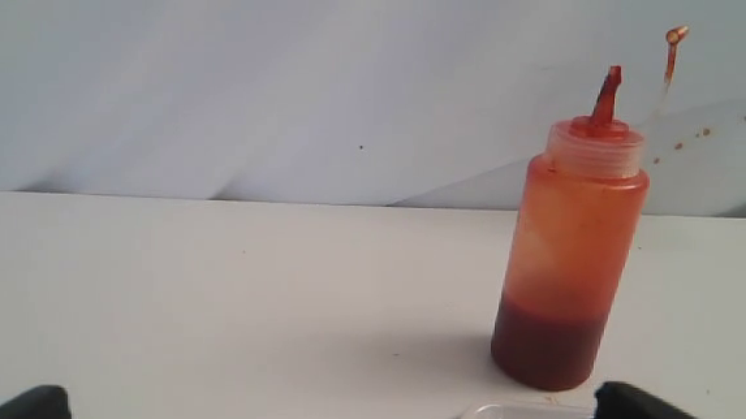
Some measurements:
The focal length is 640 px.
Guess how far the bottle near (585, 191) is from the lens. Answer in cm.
Around 38.0 cm
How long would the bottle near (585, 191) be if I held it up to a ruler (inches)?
Around 8.2 in
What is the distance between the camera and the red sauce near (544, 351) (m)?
Around 0.436 m
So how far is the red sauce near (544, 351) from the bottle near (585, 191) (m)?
Around 0.115 m
